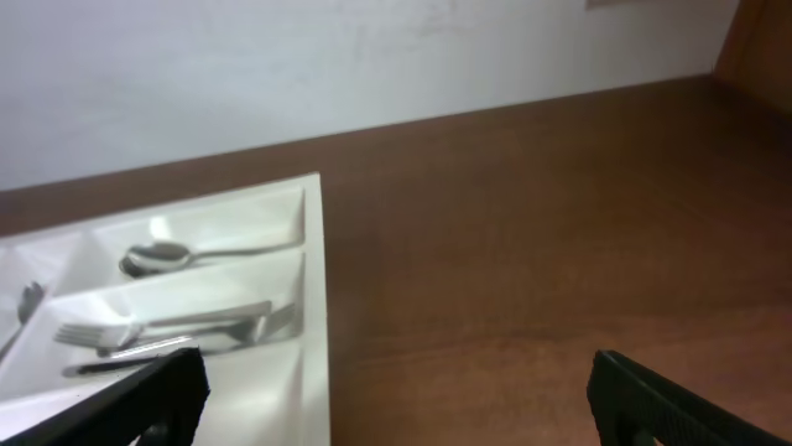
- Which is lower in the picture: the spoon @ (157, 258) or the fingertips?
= the fingertips
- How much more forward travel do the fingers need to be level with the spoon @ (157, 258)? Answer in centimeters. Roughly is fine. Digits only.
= 30
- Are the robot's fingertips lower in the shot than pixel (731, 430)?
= no
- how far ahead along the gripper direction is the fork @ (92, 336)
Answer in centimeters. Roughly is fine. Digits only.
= 22
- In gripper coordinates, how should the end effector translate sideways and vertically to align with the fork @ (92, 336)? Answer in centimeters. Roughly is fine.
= 29 to the left; 18 down
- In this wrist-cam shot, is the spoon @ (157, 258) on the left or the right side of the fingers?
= left
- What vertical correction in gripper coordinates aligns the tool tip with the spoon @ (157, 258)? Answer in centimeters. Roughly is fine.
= 14 down
